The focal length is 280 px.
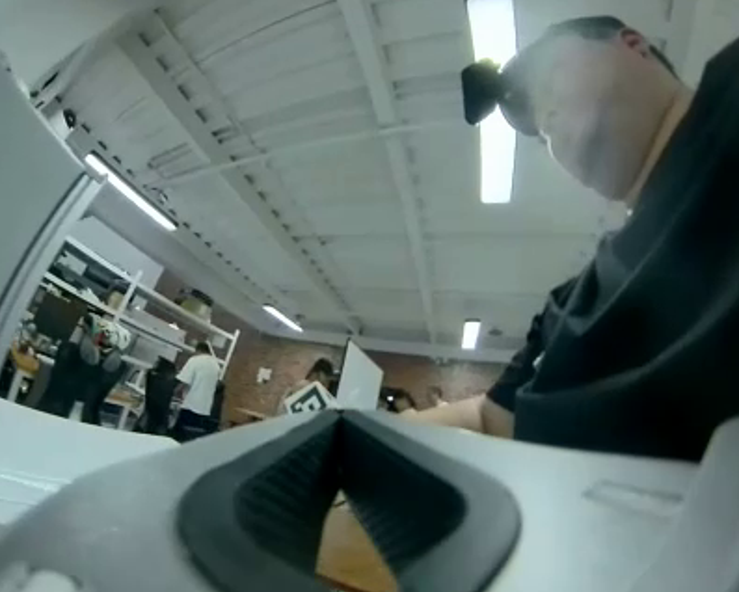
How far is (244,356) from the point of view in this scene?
450.2cm

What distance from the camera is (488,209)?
7.313 ft

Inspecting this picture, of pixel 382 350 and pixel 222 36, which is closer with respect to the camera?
pixel 222 36

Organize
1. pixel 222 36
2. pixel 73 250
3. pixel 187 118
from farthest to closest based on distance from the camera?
pixel 73 250, pixel 187 118, pixel 222 36

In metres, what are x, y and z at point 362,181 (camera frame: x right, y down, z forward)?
(-0.043, -0.923, 2.160)

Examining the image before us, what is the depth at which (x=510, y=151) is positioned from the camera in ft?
4.184

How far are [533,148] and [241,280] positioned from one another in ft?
13.539

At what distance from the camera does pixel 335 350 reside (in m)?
4.641

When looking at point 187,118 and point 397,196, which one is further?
point 397,196

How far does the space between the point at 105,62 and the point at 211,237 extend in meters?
2.412

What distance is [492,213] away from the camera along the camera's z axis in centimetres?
225.6

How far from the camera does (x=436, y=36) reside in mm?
1108

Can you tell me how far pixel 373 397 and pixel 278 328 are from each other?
276.7cm

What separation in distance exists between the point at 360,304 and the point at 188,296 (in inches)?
101.38

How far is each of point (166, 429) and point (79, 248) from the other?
192.4 centimetres

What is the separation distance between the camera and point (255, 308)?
4.676m

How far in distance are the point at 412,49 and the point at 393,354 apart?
4.398 metres

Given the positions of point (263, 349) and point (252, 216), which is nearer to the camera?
point (252, 216)

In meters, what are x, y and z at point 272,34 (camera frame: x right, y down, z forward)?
(-0.488, -1.470, 1.131)

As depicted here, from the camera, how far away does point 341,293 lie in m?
4.260

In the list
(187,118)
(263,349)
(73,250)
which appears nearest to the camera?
(187,118)

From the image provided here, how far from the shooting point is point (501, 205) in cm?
215.8

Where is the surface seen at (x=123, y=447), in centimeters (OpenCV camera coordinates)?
(-37.8, 25.7, 31.9)
